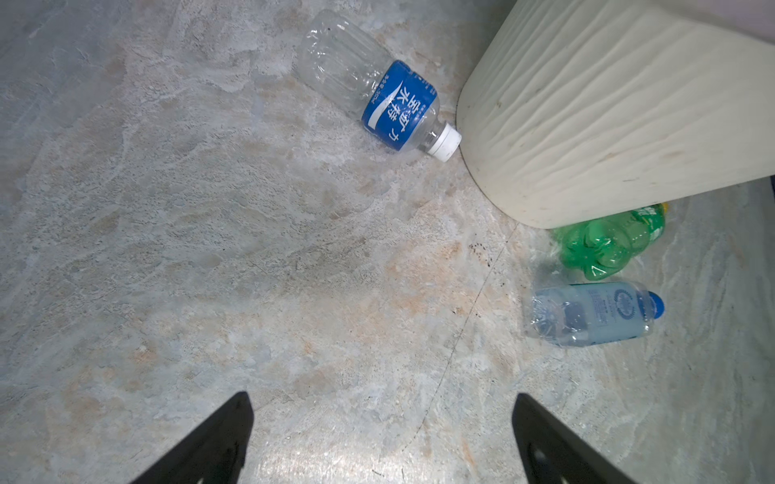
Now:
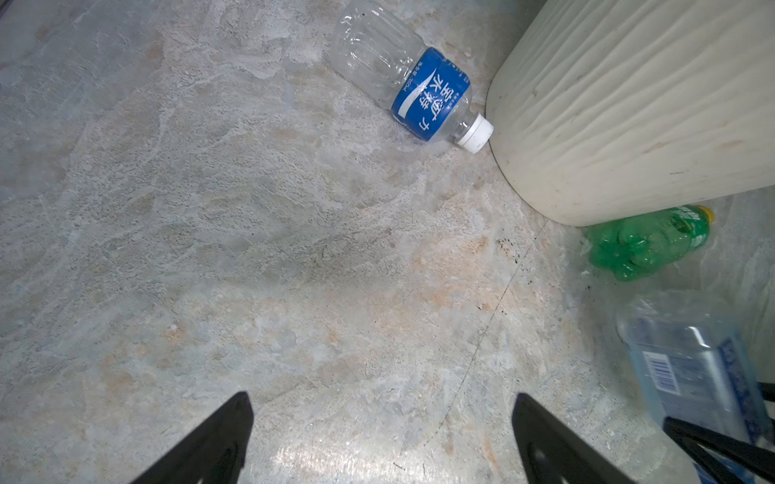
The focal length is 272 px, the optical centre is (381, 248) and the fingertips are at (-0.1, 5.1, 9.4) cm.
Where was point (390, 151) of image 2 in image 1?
[363, 161]
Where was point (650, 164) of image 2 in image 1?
[605, 172]
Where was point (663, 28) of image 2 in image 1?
[608, 47]
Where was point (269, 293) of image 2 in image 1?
[242, 308]
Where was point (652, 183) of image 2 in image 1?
[609, 189]
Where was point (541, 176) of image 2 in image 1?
[509, 183]
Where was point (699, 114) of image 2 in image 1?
[643, 126]
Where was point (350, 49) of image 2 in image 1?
[317, 62]
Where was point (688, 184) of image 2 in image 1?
[639, 190]
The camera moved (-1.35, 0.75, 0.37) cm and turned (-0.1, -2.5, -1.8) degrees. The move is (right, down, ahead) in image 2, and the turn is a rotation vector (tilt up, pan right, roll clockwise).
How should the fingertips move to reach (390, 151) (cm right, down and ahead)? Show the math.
Match in image 1: (363, 161)
Lens distortion: small, but non-square pixels can throw off triangulation
Depth ≈ 27.6 cm
Right of the camera ≈ 0.9 cm
Down from the camera ≈ -9.2 cm
From the fingertips = (right, down, depth) − fingertips = (0.9, -9.2, 27.6) − (-0.1, 5.1, 9.4) = (1.0, -14.3, 18.2) cm
Is that point where the fingertips would close? no
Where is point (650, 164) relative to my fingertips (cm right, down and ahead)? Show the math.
Match in image 1: (605, 172)
Lens distortion: small
With the camera's turn undone = (605, 172) rotated by (0.1, 2.5, 1.8) degrees = (628, 176)
Disparity in x = 628 − 650 = -22 px
Pixels from centre = 628 − 381 = 247 px
Depth = (focal length × move right − pixels from centre × move ahead) / disparity = (272 × (-1.35) − 247 × 0.37) / (-22) = (-367.2 − 91.39) / (-22) = -458.59 / (-22) = 20.8 cm
Right of the camera ≈ 20.7 cm
Down from the camera ≈ -6.1 cm
From the fingertips = (right, down, depth) − fingertips = (20.7, -6.1, 20.8) − (-0.1, 5.1, 9.4) = (20.8, -11.2, 11.4) cm
Is that point where the fingertips would close? no
